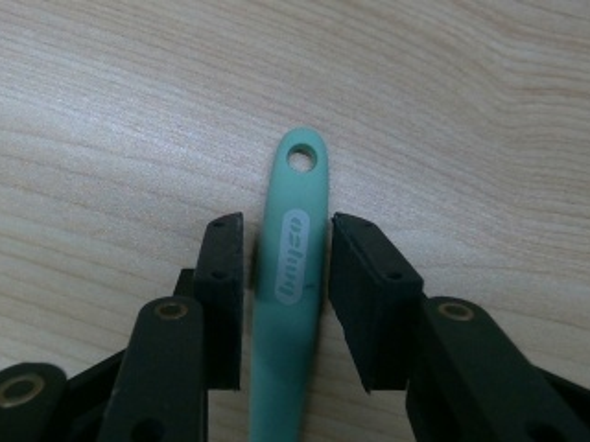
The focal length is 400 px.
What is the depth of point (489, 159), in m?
0.115
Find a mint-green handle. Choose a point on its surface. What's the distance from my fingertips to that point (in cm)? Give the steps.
Where the fingertips would meet: at (285, 244), depth ≈ 11.2 cm
Mint-green handle: at (288, 277), depth ≈ 9.0 cm
Ahead = object depth - fingertip depth = 9.0 - 11.2 = -2.2 cm
Right of the fingertips ≈ -0.1 cm
Down from the fingertips ≈ 0.6 cm
Distance = √(ahead² + right² + down²) = √((-2.2)² + (-0.1)² + 0.6²) = 2.3 cm
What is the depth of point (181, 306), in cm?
6.9
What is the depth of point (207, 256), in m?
0.077
